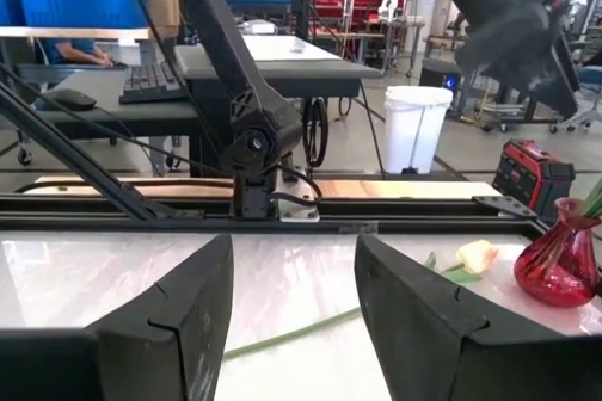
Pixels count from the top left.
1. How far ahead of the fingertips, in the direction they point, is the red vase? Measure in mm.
approximately 239 mm
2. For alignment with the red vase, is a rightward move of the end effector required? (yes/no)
yes
